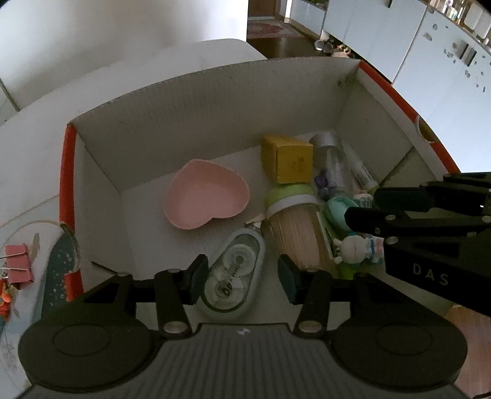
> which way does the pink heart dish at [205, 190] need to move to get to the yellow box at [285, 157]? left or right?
right
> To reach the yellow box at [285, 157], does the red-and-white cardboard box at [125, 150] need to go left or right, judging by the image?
right
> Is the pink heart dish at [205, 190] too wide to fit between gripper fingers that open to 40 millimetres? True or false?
true
